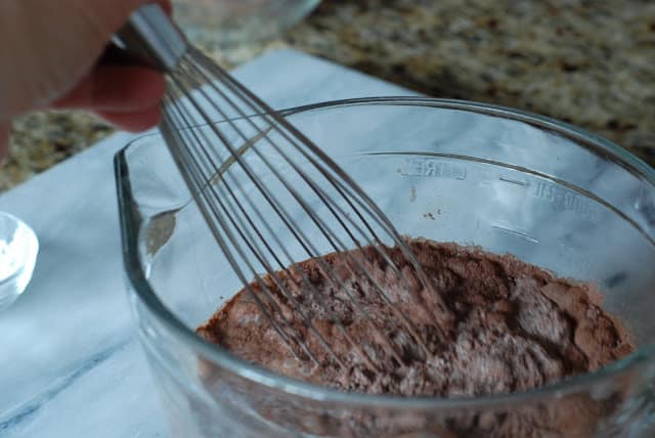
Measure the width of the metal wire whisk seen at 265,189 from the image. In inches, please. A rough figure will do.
2 inches
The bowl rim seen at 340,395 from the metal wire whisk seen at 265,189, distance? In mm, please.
116 millimeters
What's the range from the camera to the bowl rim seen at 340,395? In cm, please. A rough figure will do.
38 centimeters
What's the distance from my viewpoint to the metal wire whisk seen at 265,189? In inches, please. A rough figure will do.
18 inches
